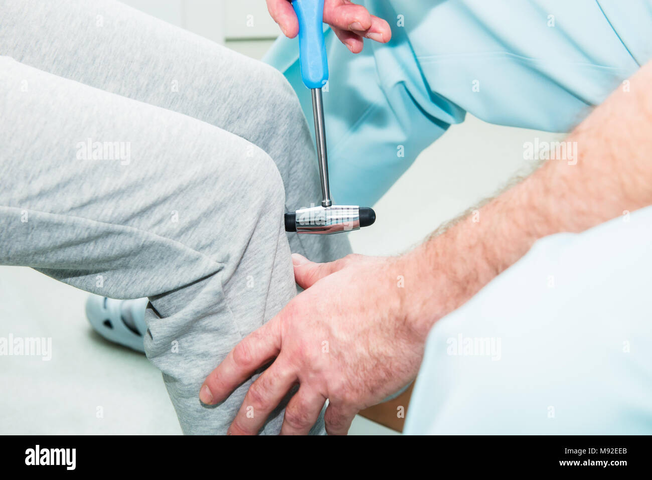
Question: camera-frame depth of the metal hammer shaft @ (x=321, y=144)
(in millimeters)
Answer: Approximately 552 mm.

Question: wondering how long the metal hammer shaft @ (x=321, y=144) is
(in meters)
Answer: I'd guess 0.09 m.

